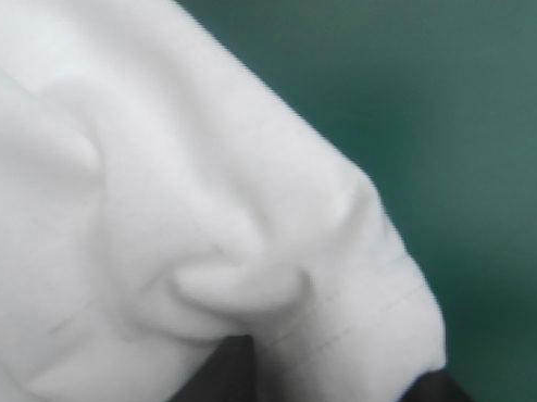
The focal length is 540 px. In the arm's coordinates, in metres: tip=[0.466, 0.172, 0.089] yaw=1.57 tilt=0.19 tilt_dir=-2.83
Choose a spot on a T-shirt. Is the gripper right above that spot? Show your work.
T-shirt: at (133, 216)
Where the gripper would land: (321, 375)
Gap right in the picture ≈ -0.041 m
Gap up in the picture ≈ 0.036 m
Picture right, in the arm's axes = (cos(yaw), sin(yaw)) = (cos(1.57), sin(1.57)) = (0.001, 1.000)
Picture up, in the arm's axes = (-sin(yaw), cos(yaw)) = (-1.000, 0.001)
Move = gap right × picture right + gap up × picture up = -0.041 × (0.001, 1.000) + 0.036 × (-1.000, 0.001) = (-0.036, -0.041) m
Target = tip + move = (0.466, 0.172) + (-0.036, -0.041) = (0.430, 0.131) m
Length of the move = √((-0.036)² + (-0.041)²) = 0.055 m
Lined up (within 0.02 m)? 0.055 ≥ 0.02, so no
